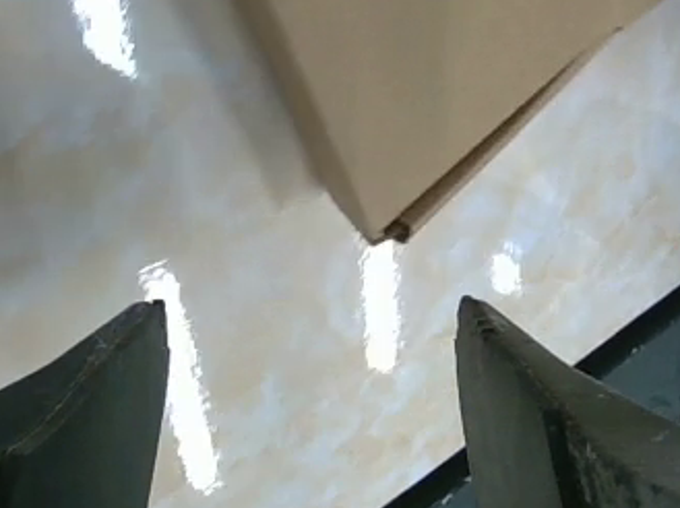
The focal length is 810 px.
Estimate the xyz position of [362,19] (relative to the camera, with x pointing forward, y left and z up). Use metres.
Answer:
(0.147, -0.004, 0.043)

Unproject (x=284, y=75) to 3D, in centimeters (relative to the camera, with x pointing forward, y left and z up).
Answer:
(15.4, 1.1, 3.5)

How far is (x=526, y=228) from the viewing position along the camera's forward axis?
0.894ft

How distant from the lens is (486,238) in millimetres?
260

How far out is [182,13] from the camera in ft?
0.499

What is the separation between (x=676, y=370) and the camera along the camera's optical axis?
1.392 feet

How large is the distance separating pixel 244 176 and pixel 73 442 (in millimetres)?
98

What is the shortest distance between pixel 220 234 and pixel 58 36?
6.1 centimetres

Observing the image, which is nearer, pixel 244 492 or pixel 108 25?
pixel 108 25

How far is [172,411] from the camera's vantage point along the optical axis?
0.201 meters

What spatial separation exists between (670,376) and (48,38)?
37.2 cm

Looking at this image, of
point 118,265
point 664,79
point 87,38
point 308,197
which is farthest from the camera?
point 664,79

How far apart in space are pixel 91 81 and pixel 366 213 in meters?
0.064

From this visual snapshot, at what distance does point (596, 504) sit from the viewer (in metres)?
0.078

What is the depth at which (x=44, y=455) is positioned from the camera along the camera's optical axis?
83 millimetres

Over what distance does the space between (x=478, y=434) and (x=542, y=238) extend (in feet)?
0.530

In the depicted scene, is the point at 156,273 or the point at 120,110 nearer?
the point at 120,110

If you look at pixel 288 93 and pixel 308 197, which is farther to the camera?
pixel 308 197

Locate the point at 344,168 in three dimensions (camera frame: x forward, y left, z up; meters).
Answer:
(0.166, -0.001, 0.018)

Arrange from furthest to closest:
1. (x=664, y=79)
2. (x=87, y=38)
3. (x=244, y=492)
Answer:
1. (x=664, y=79)
2. (x=244, y=492)
3. (x=87, y=38)

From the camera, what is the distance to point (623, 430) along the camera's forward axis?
8.8 centimetres

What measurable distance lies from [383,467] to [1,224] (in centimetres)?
17.5

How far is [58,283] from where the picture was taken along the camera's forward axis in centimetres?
16.2
